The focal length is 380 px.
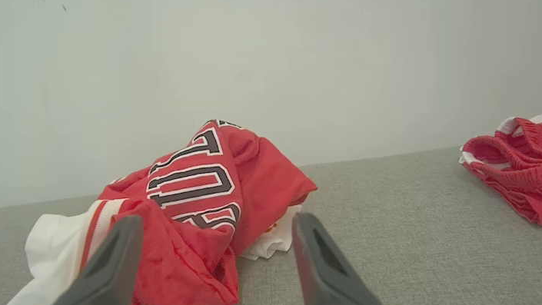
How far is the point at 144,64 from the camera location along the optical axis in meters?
0.606

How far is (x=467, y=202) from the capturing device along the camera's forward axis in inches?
13.37

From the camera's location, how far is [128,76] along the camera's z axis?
2.009 ft

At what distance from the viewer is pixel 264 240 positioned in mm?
294

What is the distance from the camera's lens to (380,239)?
0.989 feet

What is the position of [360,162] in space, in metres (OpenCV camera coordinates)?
(0.108, 0.014, 0.475)

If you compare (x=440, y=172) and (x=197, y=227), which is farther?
(x=440, y=172)

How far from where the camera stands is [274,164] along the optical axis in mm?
297

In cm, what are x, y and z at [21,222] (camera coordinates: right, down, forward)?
(-30.6, 8.3, 42.5)

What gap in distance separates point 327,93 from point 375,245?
361mm

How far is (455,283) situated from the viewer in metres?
0.247

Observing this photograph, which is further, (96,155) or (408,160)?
(96,155)

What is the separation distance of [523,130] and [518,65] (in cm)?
29.4

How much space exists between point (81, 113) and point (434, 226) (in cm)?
57.0

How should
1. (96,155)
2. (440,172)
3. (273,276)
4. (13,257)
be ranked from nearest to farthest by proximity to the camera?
(273,276)
(13,257)
(440,172)
(96,155)

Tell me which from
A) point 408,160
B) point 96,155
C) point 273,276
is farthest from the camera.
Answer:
point 96,155

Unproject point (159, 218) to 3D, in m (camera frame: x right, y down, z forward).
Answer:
(-0.071, 0.042, 0.232)

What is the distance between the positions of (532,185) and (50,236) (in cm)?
34.9

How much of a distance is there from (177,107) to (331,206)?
1.185 feet

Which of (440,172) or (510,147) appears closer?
(510,147)

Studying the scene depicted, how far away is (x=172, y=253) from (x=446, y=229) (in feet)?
0.706

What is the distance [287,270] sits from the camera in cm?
27.7

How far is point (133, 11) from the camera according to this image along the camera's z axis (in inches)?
23.08
